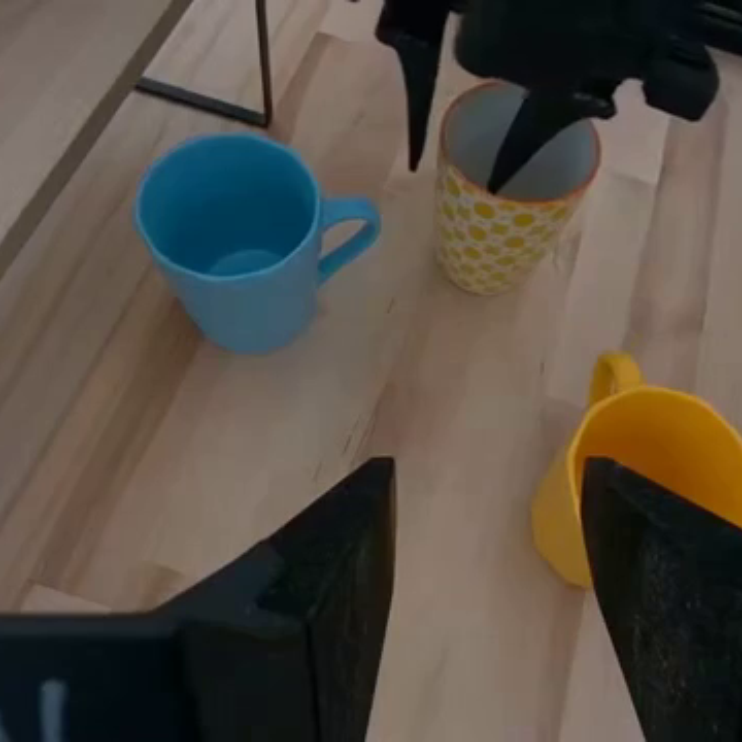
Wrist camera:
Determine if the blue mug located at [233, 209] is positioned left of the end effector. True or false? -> true
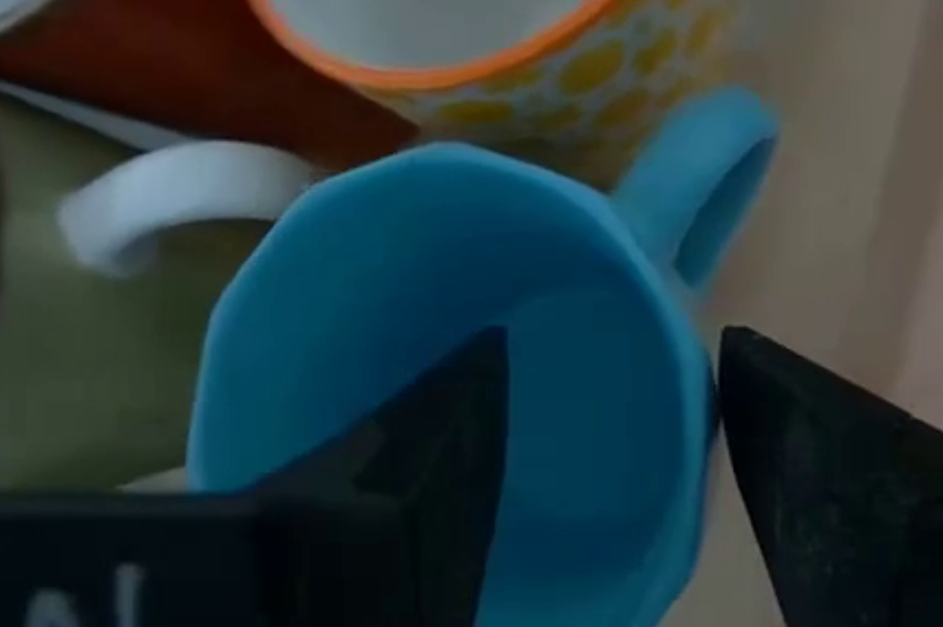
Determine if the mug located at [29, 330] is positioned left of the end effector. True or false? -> true
